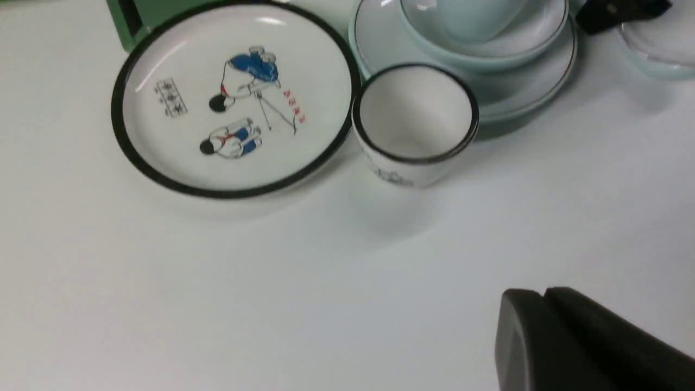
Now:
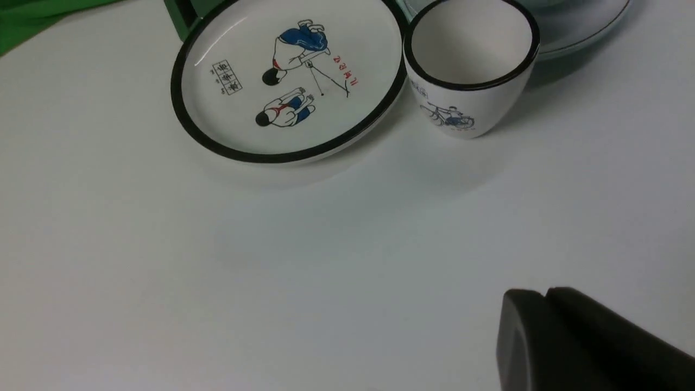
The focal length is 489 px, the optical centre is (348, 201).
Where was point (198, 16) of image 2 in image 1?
[144, 25]
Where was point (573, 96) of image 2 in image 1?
[506, 157]
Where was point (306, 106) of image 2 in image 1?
[253, 139]
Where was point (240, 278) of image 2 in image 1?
[173, 315]
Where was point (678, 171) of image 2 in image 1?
[589, 241]
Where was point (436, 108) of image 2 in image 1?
[379, 169]
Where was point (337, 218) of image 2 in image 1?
[276, 259]
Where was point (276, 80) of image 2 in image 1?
[223, 107]
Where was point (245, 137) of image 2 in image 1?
[187, 165]
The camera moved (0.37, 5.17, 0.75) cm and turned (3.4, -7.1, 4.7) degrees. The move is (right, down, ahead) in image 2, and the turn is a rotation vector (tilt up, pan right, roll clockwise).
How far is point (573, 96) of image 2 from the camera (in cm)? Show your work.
In image 1: (506, 157)
Lens distortion: small
With the camera's turn undone = (506, 157) rotated by (-3.4, 7.1, -4.7) degrees = (572, 169)
Shift in y = 169 - 96 = 73 px
Pixels from centre = 169 - 201 = -32 px
Depth = (focal length × move down - pixels from centre × move ahead) / shift = (489 × 5.17 - (-32) × 0.75) / 73 = (2528.13 - (-24)) / 73 = 2552.13 / 73 = 35.0 cm
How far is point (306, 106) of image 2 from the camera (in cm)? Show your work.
In image 1: (253, 139)
Lens distortion: small
With the camera's turn undone = (253, 139) rotated by (-3.4, 7.1, -4.7) degrees = (312, 174)
Shift in y = 174 - 106 = 68 px
Pixels from centre = 174 - 201 = -27 px
Depth = (focal length × move down - pixels from centre × move ahead) / shift = (489 × 5.17 - (-27) × 0.75) / 68 = (2528.13 - (-20.25)) / 68 = 2548.38 / 68 = 37.5 cm
